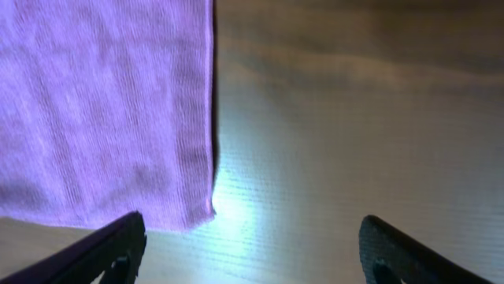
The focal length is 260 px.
What would it take, sideways and vertically, for the arm to point at the mauve cloth near (105, 59)? Use metres. Positive means right and down.
-0.104, -0.049
Advance the TCP 0.18 m along its approach direction: would it remain short of the mauve cloth near (105, 59)?
No
